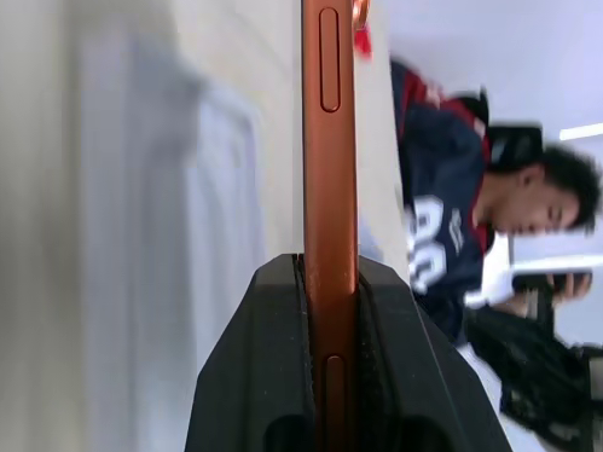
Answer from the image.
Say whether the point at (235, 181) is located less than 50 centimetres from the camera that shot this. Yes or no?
Yes.

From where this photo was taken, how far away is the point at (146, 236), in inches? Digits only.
6.8

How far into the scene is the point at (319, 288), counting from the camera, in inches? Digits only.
3.0

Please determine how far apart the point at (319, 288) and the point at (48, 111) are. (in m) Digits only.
0.112

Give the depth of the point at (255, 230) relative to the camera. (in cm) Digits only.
26.2

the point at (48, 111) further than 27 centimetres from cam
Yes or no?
No.

